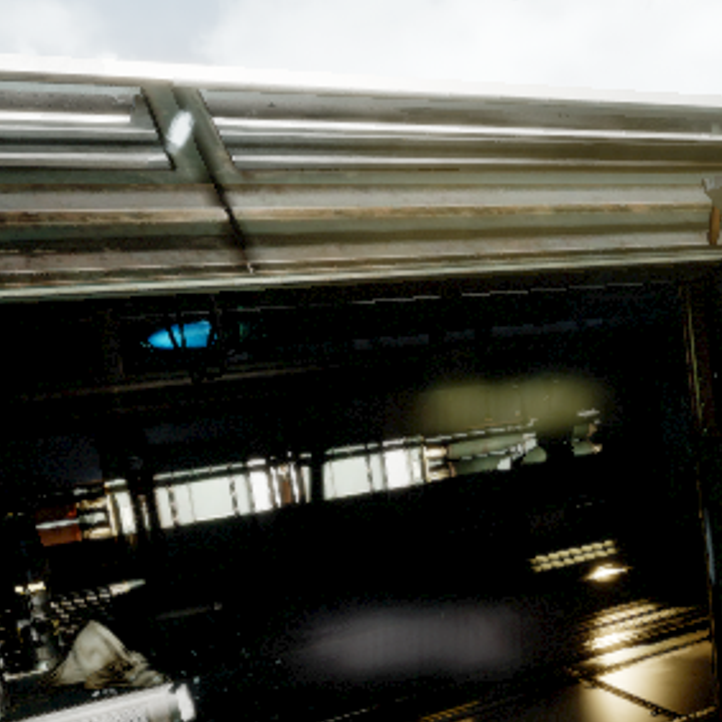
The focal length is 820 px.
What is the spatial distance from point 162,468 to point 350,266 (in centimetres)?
813

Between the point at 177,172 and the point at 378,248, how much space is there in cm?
68

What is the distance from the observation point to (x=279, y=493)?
34.2 ft

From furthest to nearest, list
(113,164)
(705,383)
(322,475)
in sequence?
(322,475) > (113,164) > (705,383)

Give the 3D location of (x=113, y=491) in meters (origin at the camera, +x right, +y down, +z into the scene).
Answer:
(-2.84, 1.60, 9.93)

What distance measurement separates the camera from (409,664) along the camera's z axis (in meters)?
8.52

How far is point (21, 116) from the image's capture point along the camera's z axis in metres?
3.51

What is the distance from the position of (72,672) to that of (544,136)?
757 centimetres

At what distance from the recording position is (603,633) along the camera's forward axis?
28.3 ft

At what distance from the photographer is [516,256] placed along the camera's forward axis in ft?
8.92

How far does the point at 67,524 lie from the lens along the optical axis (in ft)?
32.6

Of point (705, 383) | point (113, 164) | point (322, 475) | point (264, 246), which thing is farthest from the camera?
point (322, 475)

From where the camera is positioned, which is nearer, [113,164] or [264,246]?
[264,246]

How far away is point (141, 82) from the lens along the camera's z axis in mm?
3263

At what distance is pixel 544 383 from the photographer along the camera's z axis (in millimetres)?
12125

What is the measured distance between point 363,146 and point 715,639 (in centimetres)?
278

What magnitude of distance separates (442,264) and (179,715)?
676cm

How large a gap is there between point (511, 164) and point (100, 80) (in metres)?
2.28

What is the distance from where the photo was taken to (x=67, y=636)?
9.56m

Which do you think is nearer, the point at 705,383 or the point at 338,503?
the point at 705,383

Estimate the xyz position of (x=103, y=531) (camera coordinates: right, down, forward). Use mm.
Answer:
(-2985, 2083, 9914)

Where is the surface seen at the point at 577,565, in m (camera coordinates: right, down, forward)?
(2.92, 2.74, 10.37)
